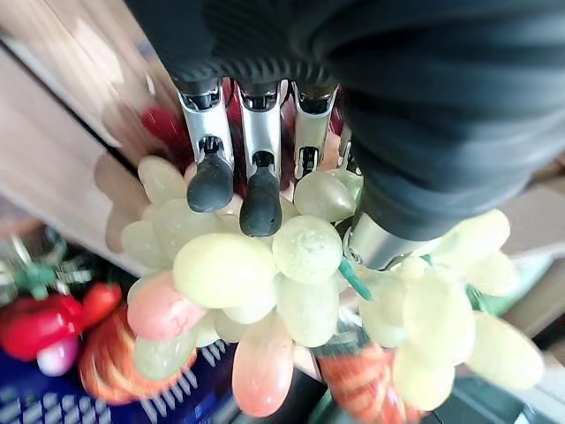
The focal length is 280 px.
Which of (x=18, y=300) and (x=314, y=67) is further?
(x=18, y=300)

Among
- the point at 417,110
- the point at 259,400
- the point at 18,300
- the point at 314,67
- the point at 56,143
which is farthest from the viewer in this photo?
the point at 18,300

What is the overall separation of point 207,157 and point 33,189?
87mm

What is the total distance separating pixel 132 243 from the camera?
0.128 meters

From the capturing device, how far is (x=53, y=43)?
0.474ft

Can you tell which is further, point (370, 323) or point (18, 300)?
point (18, 300)

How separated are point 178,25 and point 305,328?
99 mm

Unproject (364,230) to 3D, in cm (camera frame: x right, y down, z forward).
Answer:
(2.3, 0.0, 8.5)

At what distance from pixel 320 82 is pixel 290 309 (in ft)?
0.256

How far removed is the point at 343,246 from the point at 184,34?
7.7 cm

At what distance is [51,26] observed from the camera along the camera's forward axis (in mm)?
144

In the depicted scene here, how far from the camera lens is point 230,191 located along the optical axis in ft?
0.335

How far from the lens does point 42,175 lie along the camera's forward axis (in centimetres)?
13.4

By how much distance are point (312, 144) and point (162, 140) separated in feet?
0.414

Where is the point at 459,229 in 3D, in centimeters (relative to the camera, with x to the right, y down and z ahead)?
(7.0, 0.0, 11.3)

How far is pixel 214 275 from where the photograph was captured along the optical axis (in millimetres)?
89

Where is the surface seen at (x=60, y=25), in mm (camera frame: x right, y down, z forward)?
(-122, -110, 148)

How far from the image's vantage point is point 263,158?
0.427 ft

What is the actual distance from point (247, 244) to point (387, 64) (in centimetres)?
6.8

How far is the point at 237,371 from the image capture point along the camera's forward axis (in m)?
0.111

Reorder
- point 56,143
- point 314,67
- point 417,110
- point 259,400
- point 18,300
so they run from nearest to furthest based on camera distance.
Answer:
point 417,110 < point 314,67 < point 259,400 < point 56,143 < point 18,300

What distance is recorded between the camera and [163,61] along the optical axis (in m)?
0.078

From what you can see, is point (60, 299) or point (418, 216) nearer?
point (418, 216)
